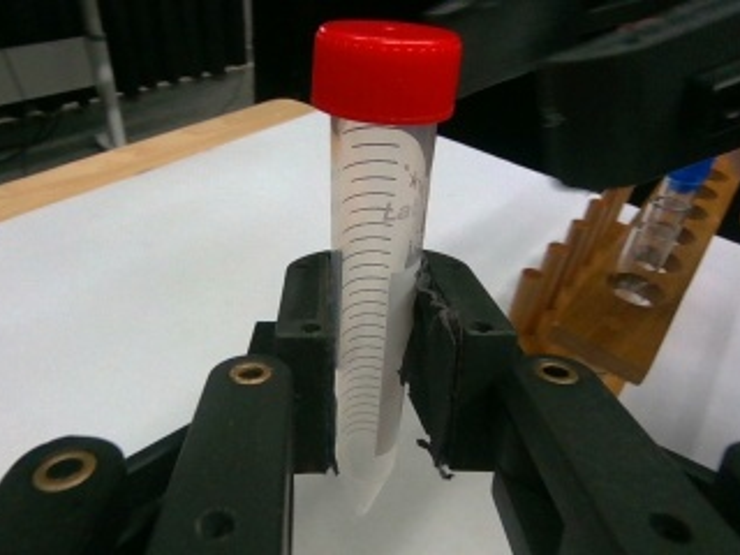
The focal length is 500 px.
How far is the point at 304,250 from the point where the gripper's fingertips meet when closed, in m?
0.249

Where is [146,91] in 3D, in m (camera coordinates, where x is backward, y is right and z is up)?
(-2.174, -1.005, 0.839)

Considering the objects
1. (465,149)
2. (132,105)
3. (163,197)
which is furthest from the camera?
(132,105)

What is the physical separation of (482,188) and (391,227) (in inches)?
15.67

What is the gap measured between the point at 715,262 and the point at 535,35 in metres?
0.347

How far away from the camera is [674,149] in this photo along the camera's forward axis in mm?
83

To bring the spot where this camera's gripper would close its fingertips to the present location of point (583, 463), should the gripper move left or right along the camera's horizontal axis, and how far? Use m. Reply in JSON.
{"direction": "right", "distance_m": 0.023}

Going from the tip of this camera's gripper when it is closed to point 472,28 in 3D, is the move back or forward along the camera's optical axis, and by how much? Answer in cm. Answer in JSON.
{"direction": "forward", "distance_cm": 2.1}

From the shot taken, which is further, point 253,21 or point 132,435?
point 253,21

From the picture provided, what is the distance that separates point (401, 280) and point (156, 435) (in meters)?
0.193

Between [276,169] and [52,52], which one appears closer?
[276,169]

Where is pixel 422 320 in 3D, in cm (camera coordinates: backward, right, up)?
(-8.9, 0.9, -0.7)

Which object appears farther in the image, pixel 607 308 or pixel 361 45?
pixel 607 308

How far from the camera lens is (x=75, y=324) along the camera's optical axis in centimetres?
27.6

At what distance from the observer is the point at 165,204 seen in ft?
1.265

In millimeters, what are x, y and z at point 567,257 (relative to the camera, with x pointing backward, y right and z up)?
(-274, 103, 10)

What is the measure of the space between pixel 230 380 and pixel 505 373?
0.131ft

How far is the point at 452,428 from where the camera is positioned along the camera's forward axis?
7.9cm

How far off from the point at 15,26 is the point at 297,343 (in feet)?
6.746

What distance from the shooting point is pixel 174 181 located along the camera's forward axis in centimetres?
41.5

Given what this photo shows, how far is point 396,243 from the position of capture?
0.084 meters

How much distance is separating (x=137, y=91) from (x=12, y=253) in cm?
213.3

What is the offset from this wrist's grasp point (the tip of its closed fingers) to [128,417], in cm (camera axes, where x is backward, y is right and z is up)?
(-12.1, -11.7, -6.1)

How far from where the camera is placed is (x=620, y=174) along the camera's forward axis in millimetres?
84

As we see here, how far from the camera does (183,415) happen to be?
0.788 feet

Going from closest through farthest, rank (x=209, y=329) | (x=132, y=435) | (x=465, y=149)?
1. (x=132, y=435)
2. (x=209, y=329)
3. (x=465, y=149)

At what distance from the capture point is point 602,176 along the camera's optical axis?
85 mm
